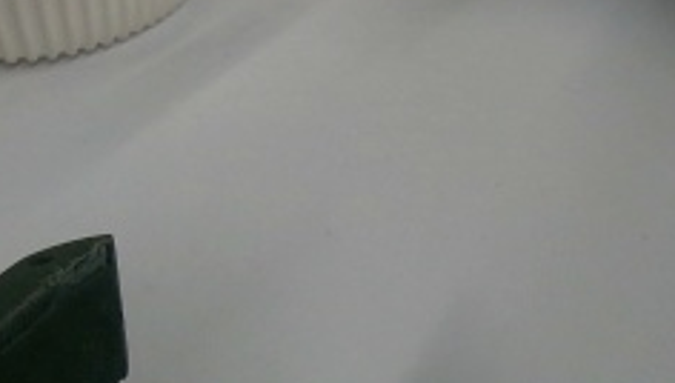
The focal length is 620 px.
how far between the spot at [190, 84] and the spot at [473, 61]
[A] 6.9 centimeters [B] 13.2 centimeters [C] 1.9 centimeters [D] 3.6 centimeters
B
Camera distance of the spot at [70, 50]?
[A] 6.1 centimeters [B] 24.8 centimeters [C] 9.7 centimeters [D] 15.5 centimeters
B
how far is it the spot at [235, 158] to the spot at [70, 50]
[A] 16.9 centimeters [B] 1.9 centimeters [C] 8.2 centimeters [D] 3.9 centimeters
C
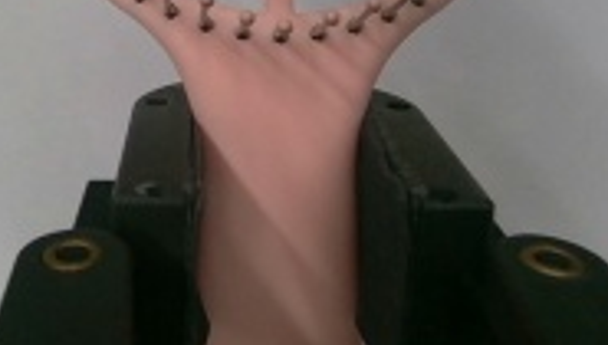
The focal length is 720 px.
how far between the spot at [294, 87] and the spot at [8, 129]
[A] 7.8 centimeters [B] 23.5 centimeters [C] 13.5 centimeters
C
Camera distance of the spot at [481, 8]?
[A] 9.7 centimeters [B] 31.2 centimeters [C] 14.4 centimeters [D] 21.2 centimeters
D
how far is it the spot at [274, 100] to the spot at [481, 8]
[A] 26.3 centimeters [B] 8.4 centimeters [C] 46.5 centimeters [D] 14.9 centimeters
D
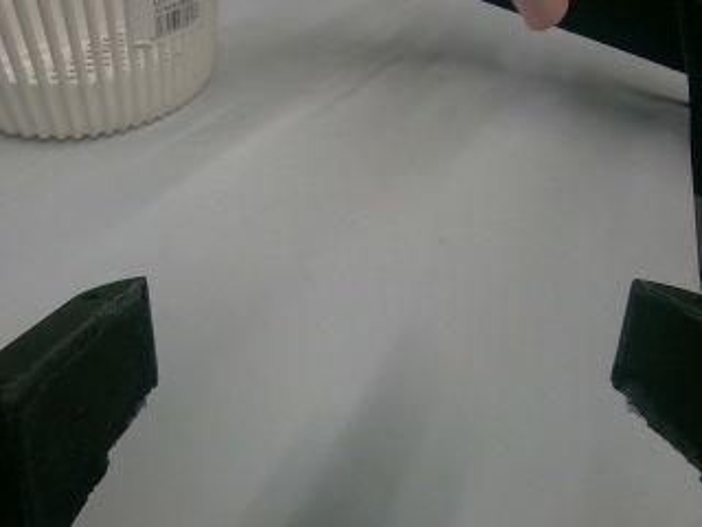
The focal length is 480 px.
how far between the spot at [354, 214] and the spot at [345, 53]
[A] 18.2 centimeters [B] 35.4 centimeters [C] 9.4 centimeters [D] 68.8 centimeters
A
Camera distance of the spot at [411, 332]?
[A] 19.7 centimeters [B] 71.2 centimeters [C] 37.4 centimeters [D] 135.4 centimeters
A
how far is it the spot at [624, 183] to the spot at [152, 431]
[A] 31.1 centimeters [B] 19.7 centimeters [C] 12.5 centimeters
A
